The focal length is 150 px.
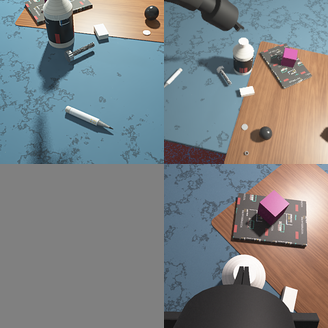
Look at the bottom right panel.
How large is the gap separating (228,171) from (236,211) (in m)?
0.131

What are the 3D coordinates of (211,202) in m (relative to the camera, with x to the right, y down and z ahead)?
(-0.086, -0.110, 0.382)

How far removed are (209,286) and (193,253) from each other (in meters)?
0.084

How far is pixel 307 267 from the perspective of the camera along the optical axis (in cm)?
34.5

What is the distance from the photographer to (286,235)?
13.93 inches

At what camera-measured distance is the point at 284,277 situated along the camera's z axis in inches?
13.22

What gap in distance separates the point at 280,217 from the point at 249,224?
0.080m

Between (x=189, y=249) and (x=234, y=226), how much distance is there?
0.115 meters

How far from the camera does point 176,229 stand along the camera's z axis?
0.358m

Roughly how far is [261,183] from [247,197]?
6.3 cm

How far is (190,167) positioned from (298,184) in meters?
0.296

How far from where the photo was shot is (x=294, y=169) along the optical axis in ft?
1.382

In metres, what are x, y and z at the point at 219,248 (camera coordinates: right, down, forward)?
(-0.061, 0.006, 0.350)

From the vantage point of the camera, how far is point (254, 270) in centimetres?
19.9

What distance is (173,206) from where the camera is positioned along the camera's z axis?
37.4cm

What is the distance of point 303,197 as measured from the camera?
0.397 m

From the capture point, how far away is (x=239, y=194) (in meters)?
0.379

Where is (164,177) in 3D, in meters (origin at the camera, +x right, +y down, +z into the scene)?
(-0.209, -0.176, 0.395)
